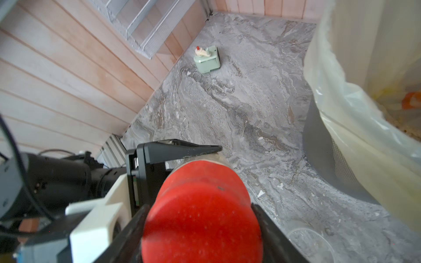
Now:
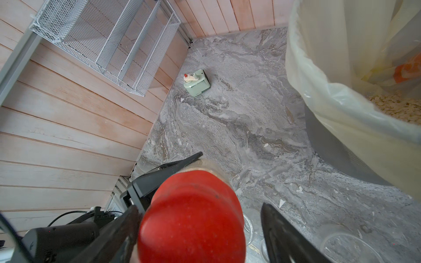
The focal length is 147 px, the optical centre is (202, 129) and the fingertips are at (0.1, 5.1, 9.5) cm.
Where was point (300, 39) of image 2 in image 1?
[329, 31]
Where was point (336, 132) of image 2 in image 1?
[336, 135]
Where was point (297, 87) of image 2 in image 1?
[311, 82]
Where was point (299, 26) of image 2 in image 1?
[333, 16]
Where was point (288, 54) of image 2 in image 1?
[312, 46]
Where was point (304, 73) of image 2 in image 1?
[322, 68]
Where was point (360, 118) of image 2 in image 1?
[363, 124]
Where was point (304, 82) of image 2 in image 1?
[320, 77]
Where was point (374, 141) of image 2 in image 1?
[370, 151]
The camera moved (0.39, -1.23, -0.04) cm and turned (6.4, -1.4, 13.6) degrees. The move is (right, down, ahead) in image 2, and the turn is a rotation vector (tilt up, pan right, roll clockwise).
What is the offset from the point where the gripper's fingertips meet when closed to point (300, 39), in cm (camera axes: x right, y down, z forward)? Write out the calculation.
In image 1: (329, 31)
Lens distortion: small
With the camera's turn undone = (329, 31) rotated by (-6.4, 1.4, -13.6) degrees = (302, 26)
Disparity in y = 26 - 39 = -13 px
Pixels from centre = 26 - 129 = -103 px
Depth = (focal length * move down - pixels from centre * move ahead) / disparity = (147 * (-1.23) - (-103) * (-0.04)) / (-13) = (-180.81 - 4.12) / (-13) = -184.93 / (-13) = 14.2 cm
Right of the camera ≈ 9.5 cm
Down from the camera ≈ -8.1 cm
From the fingertips = (right, down, depth) - fingertips = (9.5, -8.1, 14.2) - (0.1, 5.1, 9.5) = (9.4, -13.2, 4.7) cm
Between the fingers? no
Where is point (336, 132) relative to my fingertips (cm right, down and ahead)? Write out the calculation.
In image 1: (336, 135)
Lens distortion: small
With the camera's turn undone = (336, 135) rotated by (-6.4, 1.4, -13.6) degrees = (342, 119)
Disparity in y = 119 - 132 = -13 px
Pixels from centre = 119 - 129 = -10 px
Depth = (focal length * move down - pixels from centre * move ahead) / disparity = (147 * (-1.23) - (-10) * (-0.04)) / (-13) = (-180.81 - 0.4) / (-13) = -181.21 / (-13) = 13.9 cm
Right of the camera = (x - centre x) * depth / focal length = (336 - 202) * 13.9 / 147 = 12.7 cm
Down from the camera = (y - centre y) * depth / focal length = (132 - 129) * 13.9 / 147 = 0.3 cm
From the fingertips = (right, down, depth) - fingertips = (12.7, 0.3, 13.9) - (0.1, 5.1, 9.5) = (12.6, -4.8, 4.4) cm
Between the fingers? no
